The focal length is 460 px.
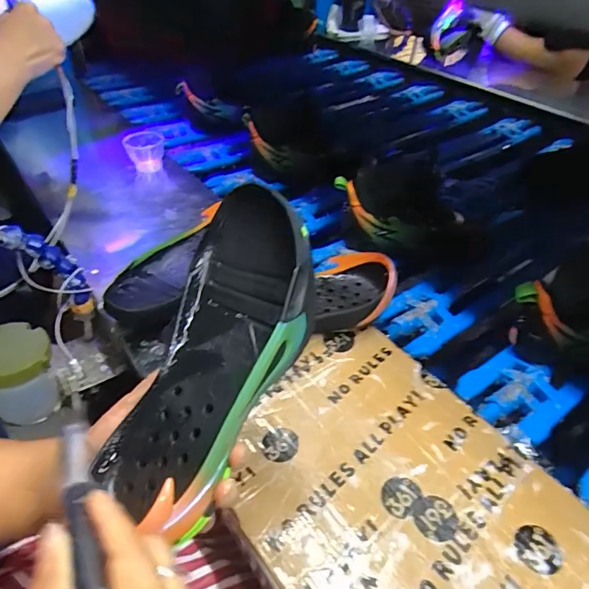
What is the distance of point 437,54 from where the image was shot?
1340 millimetres

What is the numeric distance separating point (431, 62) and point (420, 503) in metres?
1.328

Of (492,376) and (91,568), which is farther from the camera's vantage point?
(492,376)

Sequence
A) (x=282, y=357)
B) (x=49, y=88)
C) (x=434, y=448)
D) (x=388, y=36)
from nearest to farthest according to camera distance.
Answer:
1. (x=282, y=357)
2. (x=434, y=448)
3. (x=49, y=88)
4. (x=388, y=36)

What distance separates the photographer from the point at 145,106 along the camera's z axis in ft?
3.600

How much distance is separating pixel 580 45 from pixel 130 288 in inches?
53.70

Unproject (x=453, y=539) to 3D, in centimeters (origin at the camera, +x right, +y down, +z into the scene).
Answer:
(12.2, 18.8, 35.0)

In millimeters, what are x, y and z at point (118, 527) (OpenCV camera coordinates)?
(-80, 106, 207)

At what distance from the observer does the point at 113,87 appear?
1.193 m

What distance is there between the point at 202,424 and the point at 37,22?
0.597 meters

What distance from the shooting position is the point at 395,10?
1543 millimetres

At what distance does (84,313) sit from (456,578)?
0.459 meters

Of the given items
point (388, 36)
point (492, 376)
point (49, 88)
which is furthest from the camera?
point (388, 36)

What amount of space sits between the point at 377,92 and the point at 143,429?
1270mm

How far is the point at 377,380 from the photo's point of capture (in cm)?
46.2

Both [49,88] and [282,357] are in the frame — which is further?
[49,88]

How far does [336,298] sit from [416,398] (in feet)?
0.464

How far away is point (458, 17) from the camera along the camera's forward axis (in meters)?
1.290

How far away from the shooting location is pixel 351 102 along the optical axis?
121.8 centimetres

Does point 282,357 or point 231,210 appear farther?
point 231,210

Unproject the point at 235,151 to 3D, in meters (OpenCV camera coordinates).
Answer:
(-0.120, -0.294, 0.934)

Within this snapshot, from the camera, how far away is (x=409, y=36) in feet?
4.976

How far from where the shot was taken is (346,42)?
5.037ft
